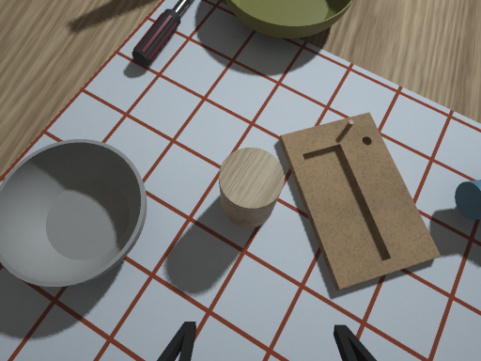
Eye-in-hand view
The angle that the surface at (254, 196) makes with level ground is 0 deg.
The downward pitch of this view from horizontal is 70 deg.
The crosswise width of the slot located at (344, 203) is 4 cm.
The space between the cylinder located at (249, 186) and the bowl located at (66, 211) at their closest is 5 cm.
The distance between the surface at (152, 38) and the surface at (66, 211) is 18 cm.
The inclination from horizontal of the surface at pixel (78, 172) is 46 deg.
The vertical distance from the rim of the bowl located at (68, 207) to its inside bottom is 3 cm.
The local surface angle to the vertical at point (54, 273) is 31 deg.
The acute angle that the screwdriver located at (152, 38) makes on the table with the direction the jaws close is 64 deg.
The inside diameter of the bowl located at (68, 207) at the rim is 10 cm.
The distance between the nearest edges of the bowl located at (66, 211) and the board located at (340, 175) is 12 cm.
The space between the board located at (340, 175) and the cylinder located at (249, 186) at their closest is 2 cm.
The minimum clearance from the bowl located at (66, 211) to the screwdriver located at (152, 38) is 10 cm.
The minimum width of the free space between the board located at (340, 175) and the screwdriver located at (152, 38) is 14 cm.
